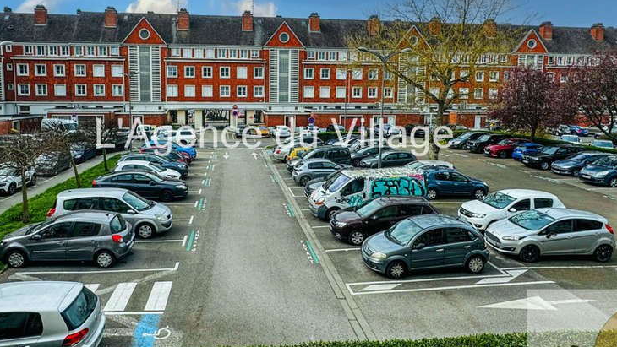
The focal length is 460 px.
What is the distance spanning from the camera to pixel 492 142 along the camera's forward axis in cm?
4002

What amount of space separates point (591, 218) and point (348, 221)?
24.9ft

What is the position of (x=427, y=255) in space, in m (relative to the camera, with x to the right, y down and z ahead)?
(3.27, 2.24, 13.36)

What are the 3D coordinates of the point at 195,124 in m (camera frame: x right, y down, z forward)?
(-14.67, -6.39, 57.69)

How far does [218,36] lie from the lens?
5746cm

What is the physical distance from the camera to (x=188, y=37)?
56.4 meters

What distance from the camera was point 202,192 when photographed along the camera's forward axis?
23860 millimetres

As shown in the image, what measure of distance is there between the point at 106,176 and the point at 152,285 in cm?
1084

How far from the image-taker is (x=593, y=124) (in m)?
32.8

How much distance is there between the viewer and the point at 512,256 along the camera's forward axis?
1523cm

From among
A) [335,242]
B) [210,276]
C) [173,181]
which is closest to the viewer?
[210,276]

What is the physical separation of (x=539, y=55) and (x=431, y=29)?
108 feet

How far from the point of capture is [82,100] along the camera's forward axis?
55.3 metres

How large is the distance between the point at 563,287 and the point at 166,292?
1066 cm

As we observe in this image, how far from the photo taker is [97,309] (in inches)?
356

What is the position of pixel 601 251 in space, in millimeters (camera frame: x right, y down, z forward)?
(9099, 2361, 15366)

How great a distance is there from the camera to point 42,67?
54.0 metres

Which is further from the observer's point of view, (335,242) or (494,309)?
(335,242)

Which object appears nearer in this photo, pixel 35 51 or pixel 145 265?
pixel 145 265

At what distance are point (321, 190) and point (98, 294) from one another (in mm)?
10224

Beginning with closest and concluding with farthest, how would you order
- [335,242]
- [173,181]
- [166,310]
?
[166,310] < [335,242] < [173,181]

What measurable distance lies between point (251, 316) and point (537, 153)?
28877mm

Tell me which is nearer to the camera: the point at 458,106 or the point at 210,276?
the point at 210,276
